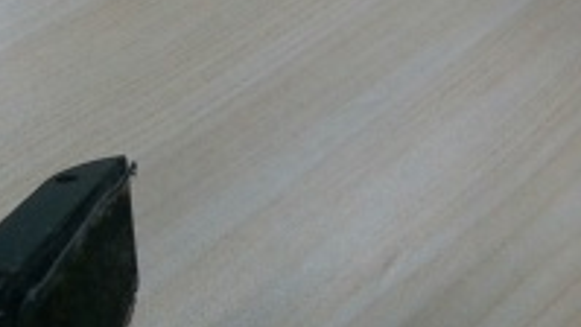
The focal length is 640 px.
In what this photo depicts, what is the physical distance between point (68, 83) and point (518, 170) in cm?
11.3

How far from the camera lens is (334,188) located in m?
0.145

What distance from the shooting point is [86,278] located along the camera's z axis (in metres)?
0.080

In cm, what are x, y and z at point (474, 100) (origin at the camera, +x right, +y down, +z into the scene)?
(4.7, -1.6, 15.8)

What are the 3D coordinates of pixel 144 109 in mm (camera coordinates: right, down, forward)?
(-36, -13, 158)

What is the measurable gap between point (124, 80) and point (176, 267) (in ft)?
0.177

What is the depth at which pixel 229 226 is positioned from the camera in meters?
0.141

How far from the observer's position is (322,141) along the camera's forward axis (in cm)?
15.2

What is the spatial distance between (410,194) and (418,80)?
0.111 ft

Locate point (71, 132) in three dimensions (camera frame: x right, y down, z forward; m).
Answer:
(-0.052, -0.007, 0.154)

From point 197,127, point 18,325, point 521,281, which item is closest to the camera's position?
point 18,325

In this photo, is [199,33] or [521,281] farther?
[199,33]

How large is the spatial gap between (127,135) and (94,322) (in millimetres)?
76

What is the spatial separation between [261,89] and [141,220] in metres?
0.045

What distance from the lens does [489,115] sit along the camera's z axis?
0.156m

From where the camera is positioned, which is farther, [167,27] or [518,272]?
[167,27]

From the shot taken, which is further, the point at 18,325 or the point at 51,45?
the point at 51,45

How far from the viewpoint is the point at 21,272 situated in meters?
0.067

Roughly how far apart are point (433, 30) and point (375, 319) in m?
0.083

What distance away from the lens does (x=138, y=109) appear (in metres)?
0.158

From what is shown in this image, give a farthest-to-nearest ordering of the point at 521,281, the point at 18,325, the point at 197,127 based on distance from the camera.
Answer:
1. the point at 197,127
2. the point at 521,281
3. the point at 18,325

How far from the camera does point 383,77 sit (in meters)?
0.163

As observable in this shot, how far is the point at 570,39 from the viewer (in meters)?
0.169
